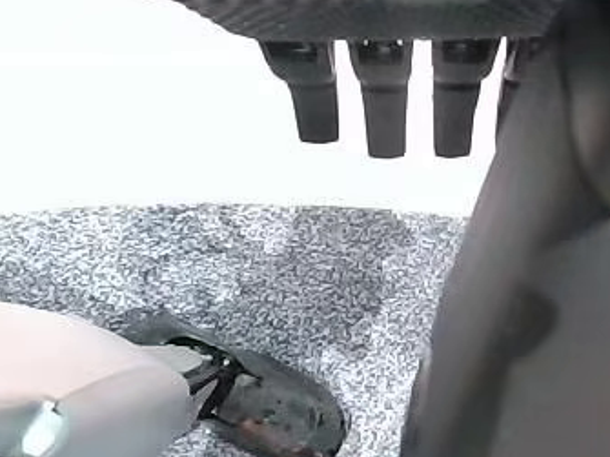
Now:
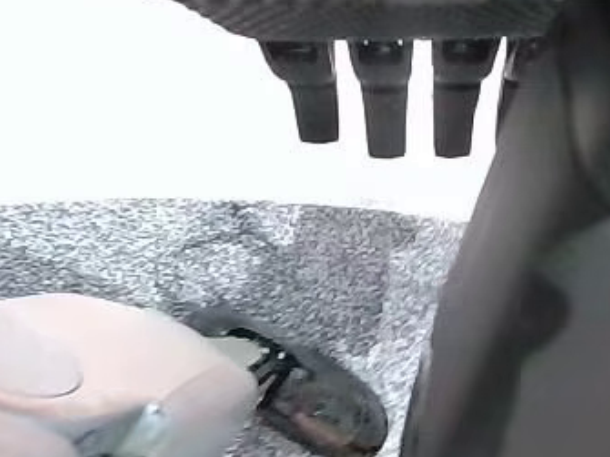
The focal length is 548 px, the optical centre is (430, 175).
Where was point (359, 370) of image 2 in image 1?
[313, 372]
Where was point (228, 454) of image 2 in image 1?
out of view
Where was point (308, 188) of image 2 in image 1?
[251, 188]
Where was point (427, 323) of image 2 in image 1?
[381, 319]
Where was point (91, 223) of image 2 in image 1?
[18, 236]
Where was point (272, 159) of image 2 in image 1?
[211, 160]
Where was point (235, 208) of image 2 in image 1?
[174, 213]
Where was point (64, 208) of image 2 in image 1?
out of view
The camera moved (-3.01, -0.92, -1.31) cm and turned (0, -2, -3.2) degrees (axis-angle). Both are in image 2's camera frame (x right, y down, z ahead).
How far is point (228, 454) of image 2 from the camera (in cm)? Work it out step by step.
Same point in image 1: out of view, so can't triangulate
Estimated depth: about 43.7 cm
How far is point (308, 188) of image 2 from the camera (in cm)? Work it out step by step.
Same point in image 1: (251, 188)
Lens distortion: small
Without the rotation = (251, 188) rotated by (0, 2, 3.2) degrees = (271, 178)
Parallax in x = 271 - 308 = -37 px
Pixels from centre = 271 - 430 = -159 px
Depth = (focal length * move right - pixels from centre * move ahead) / parallax = (548 * (-3.01) - (-159) * (-1.31)) / (-37) = (-1649.48 - 208.29) / (-37) = -1857.77 / (-37) = 50.2 cm
